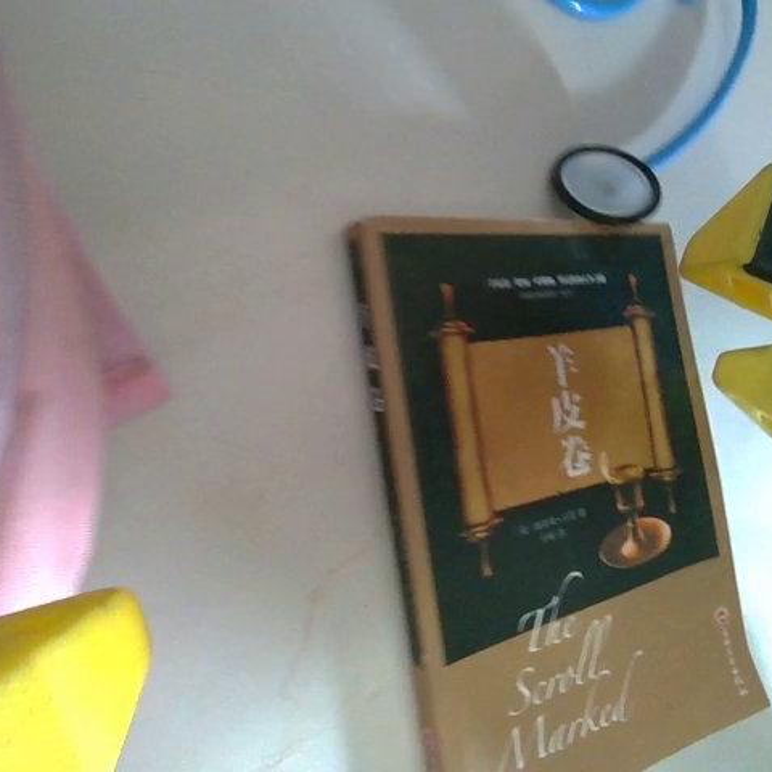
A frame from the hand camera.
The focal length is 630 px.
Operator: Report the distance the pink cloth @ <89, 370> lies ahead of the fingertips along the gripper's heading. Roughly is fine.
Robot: ~8 centimetres.
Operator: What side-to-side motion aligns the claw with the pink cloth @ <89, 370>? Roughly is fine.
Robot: 10 centimetres left.
